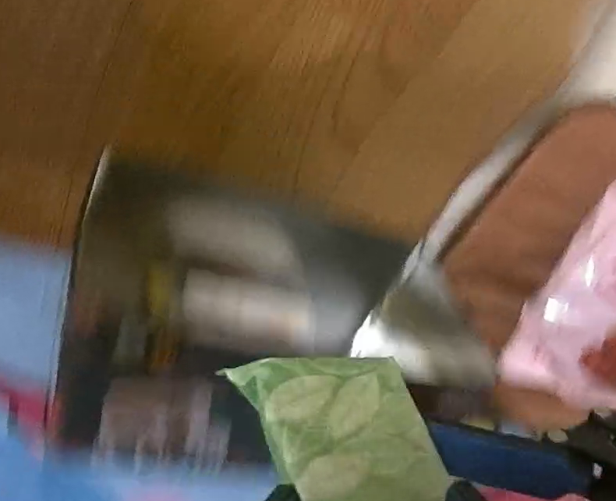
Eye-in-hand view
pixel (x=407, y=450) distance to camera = 6.0 inches
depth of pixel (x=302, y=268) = 14.2 inches
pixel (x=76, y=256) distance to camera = 8.4 inches
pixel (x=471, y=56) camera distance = 13.8 inches
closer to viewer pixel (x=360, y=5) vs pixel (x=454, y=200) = pixel (x=360, y=5)
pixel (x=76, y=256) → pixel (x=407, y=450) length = 5.6 inches
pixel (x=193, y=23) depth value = 12.3 inches
